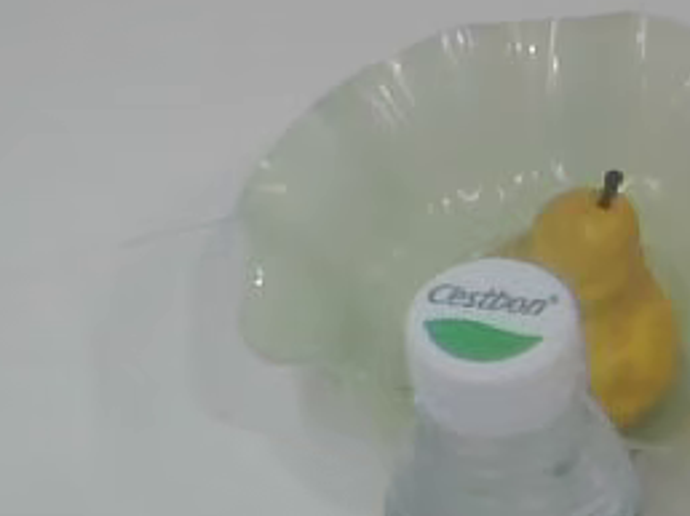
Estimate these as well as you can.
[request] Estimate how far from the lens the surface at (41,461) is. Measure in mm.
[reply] That's 468 mm.
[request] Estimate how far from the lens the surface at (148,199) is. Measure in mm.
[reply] Close to 567 mm.
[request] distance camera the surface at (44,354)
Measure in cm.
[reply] Somewhere near 50.7 cm.
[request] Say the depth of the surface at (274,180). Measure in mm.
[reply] Looks like 475 mm.
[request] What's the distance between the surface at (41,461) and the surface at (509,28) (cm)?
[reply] 24.2 cm or so.
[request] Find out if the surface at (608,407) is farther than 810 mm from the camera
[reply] no
